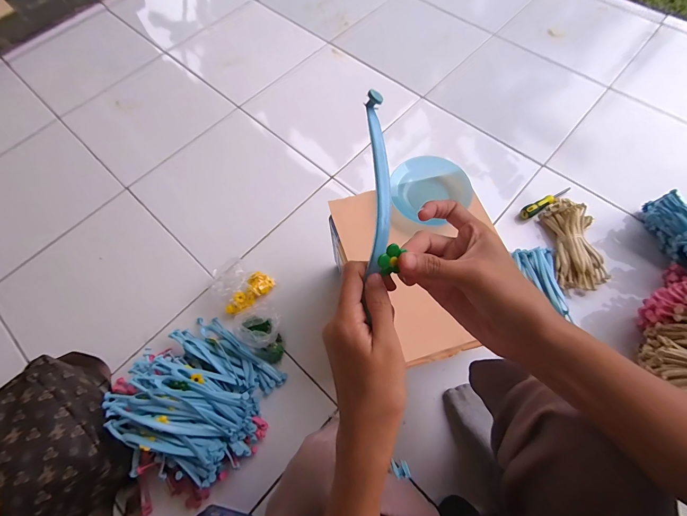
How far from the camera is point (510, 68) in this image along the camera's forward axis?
1.108m

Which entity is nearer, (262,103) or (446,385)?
(446,385)

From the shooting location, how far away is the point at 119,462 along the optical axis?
0.544 metres

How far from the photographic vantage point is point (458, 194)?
0.519 m

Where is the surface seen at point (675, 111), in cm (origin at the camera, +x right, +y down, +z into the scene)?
(111.1, -48.8, 105.9)

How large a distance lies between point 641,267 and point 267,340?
2.837 ft

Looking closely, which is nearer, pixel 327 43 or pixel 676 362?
pixel 676 362

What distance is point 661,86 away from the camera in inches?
40.83

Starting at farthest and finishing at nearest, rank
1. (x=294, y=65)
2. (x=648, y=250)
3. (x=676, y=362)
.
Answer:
(x=294, y=65), (x=648, y=250), (x=676, y=362)

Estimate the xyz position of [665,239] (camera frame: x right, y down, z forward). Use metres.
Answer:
(0.697, -0.040, 0.687)

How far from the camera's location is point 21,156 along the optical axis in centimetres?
89.9

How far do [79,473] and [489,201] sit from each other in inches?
44.05

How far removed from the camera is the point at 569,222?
70.8 centimetres

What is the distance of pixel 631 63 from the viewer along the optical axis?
1.044 m

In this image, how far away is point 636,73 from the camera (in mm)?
1053

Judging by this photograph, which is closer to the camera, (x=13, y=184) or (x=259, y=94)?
(x=13, y=184)

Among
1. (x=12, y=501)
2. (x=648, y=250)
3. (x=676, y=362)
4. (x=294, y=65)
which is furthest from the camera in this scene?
(x=294, y=65)

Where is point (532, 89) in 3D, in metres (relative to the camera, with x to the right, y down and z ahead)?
(0.660, -0.588, 1.107)

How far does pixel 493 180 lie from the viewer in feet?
3.097

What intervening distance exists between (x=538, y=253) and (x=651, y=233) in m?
0.269

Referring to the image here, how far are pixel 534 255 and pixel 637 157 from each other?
2.268 feet

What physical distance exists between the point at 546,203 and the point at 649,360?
1.218ft

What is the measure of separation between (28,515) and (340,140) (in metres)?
1.169
